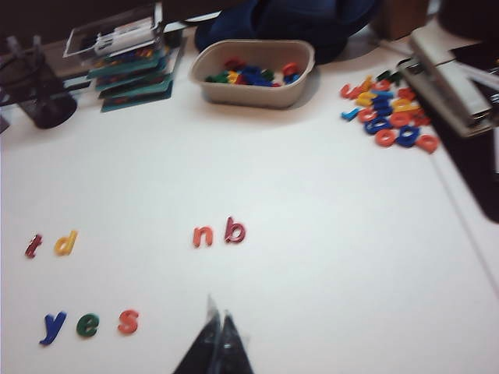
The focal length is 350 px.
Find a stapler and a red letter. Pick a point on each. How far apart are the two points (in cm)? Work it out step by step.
Stapler: pixel (433, 73), depth ≈ 44.2 cm
Red letter: pixel (232, 226), depth ≈ 40.8 cm
Offset across the image ≈ 30.9 cm
Depth offset = 44.2 - 40.8 = 3.4 cm
Distance = √(offset across the image² + depth offset²) = √(30.9² + 3.4²) = 31.1 cm
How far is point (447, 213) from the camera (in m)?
0.365
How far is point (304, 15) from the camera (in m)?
0.510
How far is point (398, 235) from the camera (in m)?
0.363
